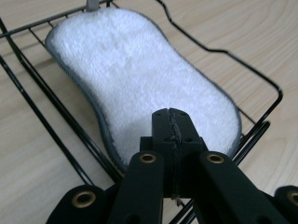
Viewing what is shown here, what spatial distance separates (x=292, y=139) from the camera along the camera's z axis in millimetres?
198

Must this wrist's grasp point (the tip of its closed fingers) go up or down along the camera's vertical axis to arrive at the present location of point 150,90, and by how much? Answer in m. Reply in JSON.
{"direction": "up", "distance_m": 0.023}

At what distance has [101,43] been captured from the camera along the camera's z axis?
0.160 m

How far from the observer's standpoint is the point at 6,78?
0.185m

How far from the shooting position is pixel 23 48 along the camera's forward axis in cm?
20.5

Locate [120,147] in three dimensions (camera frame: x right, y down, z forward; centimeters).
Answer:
(-1.6, 1.9, 11.2)

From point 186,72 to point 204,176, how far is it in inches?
4.32

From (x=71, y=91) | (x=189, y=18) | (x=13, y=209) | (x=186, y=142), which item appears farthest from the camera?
(x=189, y=18)

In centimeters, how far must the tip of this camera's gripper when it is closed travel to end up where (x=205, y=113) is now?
3.6

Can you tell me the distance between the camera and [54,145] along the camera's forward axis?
0.160m

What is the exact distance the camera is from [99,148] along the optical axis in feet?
0.538

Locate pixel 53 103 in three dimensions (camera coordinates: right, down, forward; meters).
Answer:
(-0.083, -0.007, 0.177)

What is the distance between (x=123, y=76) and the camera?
151mm

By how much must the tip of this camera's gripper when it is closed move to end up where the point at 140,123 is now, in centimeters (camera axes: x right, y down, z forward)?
(-1.6, -0.1, 0.9)

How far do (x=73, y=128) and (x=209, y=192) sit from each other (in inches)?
5.30

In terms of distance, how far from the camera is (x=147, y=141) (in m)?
0.089

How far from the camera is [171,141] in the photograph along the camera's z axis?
0.080 meters

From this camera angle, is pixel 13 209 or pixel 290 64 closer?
pixel 13 209

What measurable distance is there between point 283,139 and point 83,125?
191mm

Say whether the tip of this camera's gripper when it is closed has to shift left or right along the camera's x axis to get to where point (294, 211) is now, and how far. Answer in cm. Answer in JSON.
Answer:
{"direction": "right", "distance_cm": 2.6}

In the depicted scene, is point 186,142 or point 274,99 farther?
point 274,99

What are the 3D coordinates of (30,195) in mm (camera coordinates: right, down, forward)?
(-83, 58, 141)

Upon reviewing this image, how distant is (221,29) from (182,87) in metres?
0.170

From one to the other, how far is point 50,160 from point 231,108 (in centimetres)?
14.2

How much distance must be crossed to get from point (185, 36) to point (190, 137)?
0.668 feet

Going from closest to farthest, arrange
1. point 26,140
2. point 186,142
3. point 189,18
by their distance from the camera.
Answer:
point 186,142 → point 26,140 → point 189,18

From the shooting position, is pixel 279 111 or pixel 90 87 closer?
pixel 90 87
